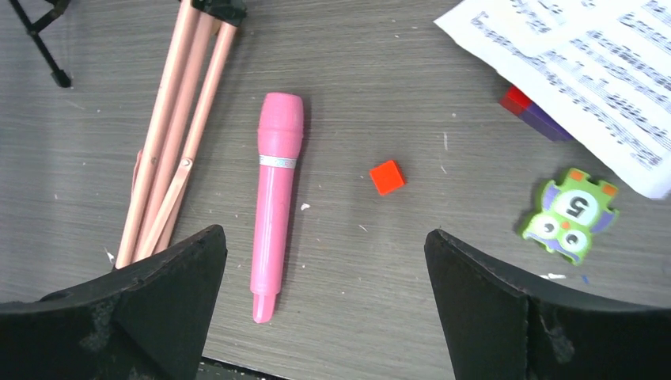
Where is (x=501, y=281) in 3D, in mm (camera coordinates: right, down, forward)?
(44, 23, 88)

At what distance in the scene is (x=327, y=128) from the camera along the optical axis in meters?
0.35

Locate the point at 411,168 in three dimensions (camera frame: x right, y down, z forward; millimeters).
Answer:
(76, -25, 327)

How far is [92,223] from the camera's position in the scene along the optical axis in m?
0.45

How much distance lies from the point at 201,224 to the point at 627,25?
440mm

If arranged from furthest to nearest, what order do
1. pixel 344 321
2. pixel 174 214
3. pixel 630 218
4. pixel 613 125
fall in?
pixel 174 214 → pixel 344 321 → pixel 630 218 → pixel 613 125

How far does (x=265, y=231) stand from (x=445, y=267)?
9.40 inches

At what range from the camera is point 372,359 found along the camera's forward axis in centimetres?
34.4

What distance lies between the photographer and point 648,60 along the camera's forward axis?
0.26 m

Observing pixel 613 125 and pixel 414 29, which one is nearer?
pixel 613 125

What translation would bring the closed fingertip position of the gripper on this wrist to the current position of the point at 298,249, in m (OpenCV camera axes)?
(-0.032, 0.041, 0.214)

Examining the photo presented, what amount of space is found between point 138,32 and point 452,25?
1.203ft

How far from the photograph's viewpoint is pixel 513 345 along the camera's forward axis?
79 millimetres

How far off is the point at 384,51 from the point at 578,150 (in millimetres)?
192

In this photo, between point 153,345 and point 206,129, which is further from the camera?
point 206,129

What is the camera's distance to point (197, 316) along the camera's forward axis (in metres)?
0.12

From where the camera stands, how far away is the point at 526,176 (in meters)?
0.30

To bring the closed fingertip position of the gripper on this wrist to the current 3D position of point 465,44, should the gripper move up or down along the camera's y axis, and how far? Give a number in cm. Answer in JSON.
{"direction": "up", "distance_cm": 13.9}

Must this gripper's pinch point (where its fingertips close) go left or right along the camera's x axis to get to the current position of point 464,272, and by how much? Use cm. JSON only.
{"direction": "right", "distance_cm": 4.5}

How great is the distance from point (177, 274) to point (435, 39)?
12.08 inches

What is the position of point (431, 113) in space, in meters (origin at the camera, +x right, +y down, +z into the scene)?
(0.094, -0.075, 0.319)

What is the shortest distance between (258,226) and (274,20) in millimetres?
219

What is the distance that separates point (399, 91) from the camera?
327mm

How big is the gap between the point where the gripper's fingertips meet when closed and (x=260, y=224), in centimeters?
20.2

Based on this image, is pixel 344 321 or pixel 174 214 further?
pixel 174 214

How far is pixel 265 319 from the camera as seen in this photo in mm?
357

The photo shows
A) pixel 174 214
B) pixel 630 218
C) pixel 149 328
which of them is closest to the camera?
pixel 149 328
